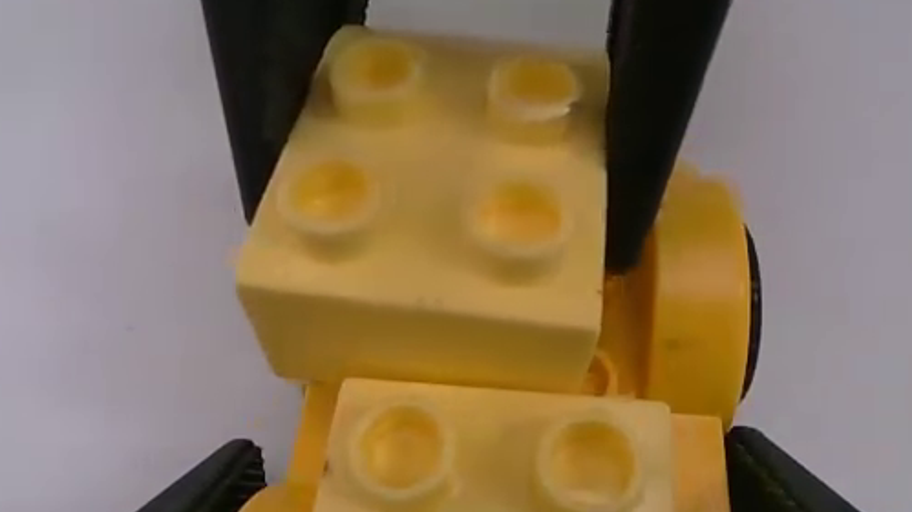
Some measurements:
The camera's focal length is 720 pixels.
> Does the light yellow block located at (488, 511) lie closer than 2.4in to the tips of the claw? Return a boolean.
True
